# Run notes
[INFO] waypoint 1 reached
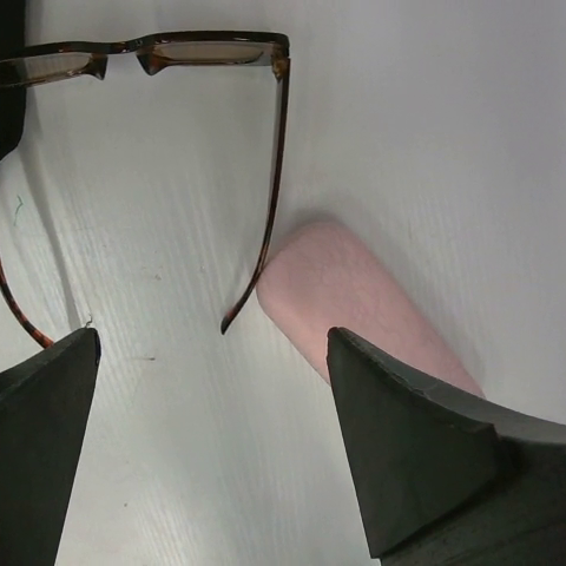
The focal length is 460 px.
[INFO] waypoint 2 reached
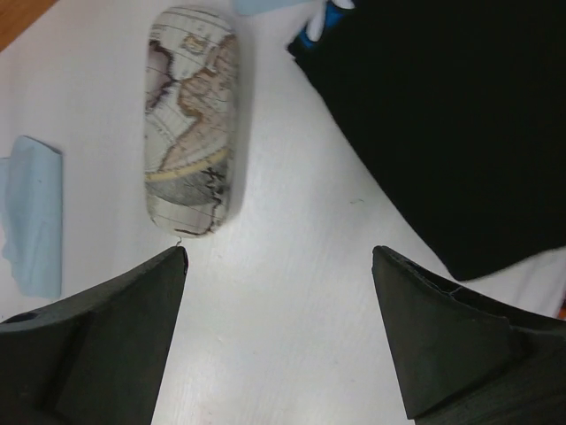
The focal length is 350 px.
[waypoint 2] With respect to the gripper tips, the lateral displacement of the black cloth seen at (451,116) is 10.6 cm right.
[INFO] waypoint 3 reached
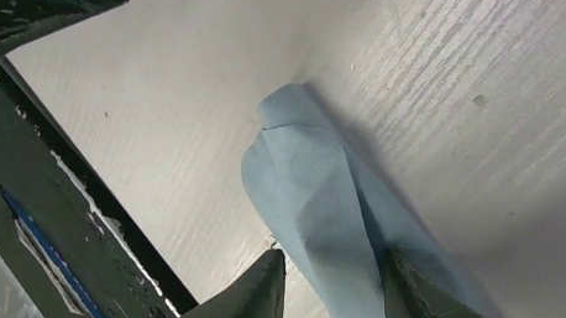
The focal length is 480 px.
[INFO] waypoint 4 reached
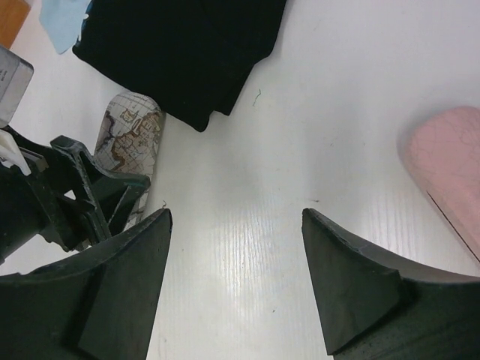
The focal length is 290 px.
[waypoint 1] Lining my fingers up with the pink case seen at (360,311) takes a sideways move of 7.2 cm right.
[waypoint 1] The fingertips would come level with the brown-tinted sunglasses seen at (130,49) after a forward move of 11.6 cm.
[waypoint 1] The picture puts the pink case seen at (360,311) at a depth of 22.6 cm.
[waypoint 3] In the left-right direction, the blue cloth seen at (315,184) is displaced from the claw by 0.6 cm left.
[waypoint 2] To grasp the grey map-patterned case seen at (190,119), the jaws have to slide left.
